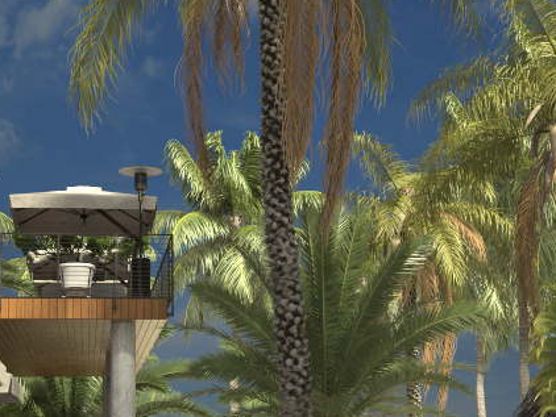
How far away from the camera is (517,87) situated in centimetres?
1641

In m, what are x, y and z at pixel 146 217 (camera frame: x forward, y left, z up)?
(20.87, 2.35, -0.17)

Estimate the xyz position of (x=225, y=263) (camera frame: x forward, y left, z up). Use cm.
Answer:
(5011, 224, -239)

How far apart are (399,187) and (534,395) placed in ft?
25.0

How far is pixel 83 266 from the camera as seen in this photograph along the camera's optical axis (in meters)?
17.5

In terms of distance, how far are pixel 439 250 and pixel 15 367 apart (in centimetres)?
979

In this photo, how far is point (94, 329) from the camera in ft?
61.2

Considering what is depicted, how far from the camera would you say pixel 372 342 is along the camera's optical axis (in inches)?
574

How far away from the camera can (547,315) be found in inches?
325

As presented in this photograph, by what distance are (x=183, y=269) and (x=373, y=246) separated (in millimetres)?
20482

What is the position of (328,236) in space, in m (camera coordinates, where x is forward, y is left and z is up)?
(15.63, -0.67, -0.37)

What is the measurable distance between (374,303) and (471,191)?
4310 millimetres

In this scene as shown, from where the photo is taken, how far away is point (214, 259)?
151ft

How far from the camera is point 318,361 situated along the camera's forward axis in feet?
51.4

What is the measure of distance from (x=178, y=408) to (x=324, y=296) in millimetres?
16187

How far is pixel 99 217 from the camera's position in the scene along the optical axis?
21081 millimetres

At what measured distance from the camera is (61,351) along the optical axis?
22.3 m
